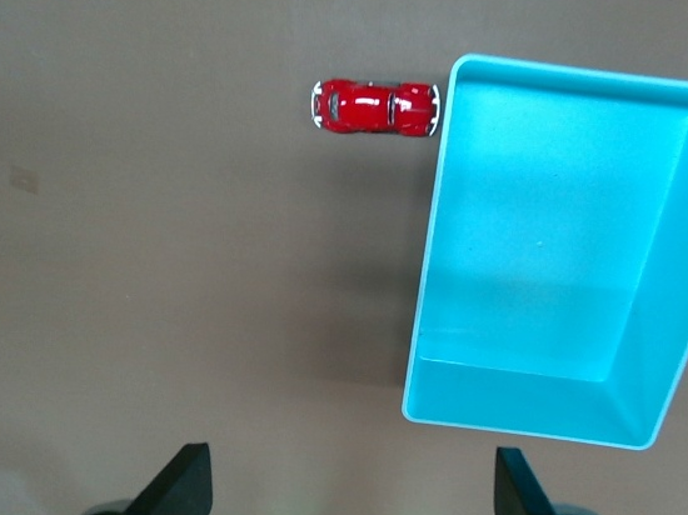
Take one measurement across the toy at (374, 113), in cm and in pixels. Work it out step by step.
Real span ≈ 4.1 cm
Endpoints: (374, 132), (376, 84)
Span in the image = √((376 − 374)² + (132 − 84)²) = 48 px
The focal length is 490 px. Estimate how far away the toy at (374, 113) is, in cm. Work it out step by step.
Distance from the camera = focal length × real span ÷ span in the image = 490 × 4.1 ÷ 48 = 41.9 cm
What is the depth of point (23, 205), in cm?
50.8
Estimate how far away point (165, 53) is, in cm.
44.4
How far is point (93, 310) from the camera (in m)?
0.551
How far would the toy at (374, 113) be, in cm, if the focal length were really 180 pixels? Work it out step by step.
Distance from the camera = focal length × real span ÷ span in the image = 180 × 4.1 ÷ 48 = 15.4 cm
